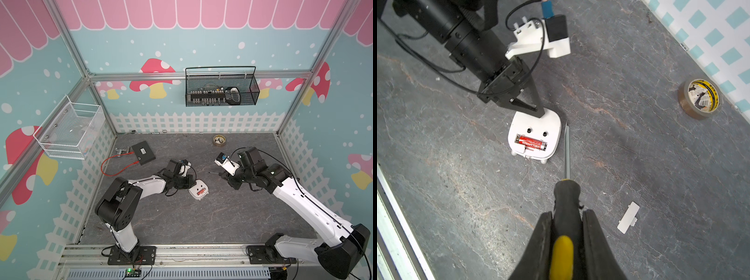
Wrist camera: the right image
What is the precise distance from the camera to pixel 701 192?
0.337m

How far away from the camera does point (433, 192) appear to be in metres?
0.289

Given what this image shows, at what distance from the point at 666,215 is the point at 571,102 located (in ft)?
0.971

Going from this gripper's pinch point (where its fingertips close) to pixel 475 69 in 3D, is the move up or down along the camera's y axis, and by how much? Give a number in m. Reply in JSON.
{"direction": "up", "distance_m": 0.132}

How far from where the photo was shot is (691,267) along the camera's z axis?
305 millimetres

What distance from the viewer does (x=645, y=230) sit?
31.1 centimetres

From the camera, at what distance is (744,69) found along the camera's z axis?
0.373 meters

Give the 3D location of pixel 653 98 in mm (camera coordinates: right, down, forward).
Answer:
(220, -94, 373)

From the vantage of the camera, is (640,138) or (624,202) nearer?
(624,202)

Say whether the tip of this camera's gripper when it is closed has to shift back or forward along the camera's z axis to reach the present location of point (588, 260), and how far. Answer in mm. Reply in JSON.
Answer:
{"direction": "back", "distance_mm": 32}

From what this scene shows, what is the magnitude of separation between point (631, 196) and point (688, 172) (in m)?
0.147

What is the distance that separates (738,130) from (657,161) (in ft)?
0.800

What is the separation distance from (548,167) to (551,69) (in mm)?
207

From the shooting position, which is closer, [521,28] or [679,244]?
[521,28]

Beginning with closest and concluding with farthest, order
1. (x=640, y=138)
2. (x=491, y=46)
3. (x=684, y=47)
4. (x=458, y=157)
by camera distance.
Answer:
1. (x=491, y=46)
2. (x=458, y=157)
3. (x=640, y=138)
4. (x=684, y=47)

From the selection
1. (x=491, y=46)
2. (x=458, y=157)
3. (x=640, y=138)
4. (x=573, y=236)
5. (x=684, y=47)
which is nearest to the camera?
(x=573, y=236)

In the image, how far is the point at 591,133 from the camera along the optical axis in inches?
13.38

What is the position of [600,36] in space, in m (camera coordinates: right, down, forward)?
(0.095, -0.249, 0.394)

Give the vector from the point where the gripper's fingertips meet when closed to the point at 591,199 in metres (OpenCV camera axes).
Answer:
(0.052, 0.062, 0.215)

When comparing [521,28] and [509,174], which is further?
[509,174]

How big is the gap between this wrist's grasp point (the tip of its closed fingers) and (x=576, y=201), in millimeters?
17

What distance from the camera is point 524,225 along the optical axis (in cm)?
29.2

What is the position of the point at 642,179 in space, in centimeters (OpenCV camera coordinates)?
(16.8, 7.7, 33.0)

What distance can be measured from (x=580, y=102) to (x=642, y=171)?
19.4 centimetres

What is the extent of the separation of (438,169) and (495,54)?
23.2 cm

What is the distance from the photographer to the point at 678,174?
1.117 feet

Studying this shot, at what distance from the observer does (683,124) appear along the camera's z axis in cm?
36.7
